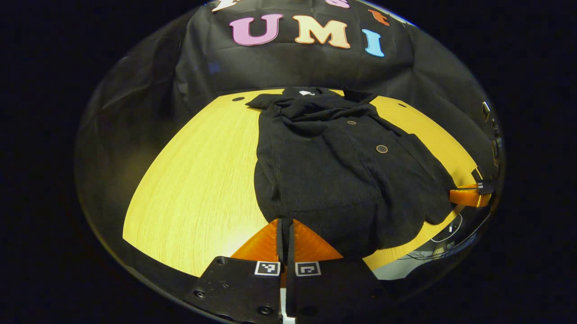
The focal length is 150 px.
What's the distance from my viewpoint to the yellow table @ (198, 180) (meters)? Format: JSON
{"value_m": 0.176}
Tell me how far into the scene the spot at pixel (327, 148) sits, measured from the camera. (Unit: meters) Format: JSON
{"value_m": 0.214}
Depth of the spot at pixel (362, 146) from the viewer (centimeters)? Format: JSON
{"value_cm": 19.7}
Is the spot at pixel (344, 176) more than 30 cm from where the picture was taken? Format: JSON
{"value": false}
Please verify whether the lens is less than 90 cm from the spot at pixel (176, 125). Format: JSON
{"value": true}
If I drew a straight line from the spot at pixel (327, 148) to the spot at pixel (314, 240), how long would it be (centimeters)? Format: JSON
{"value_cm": 15.7}
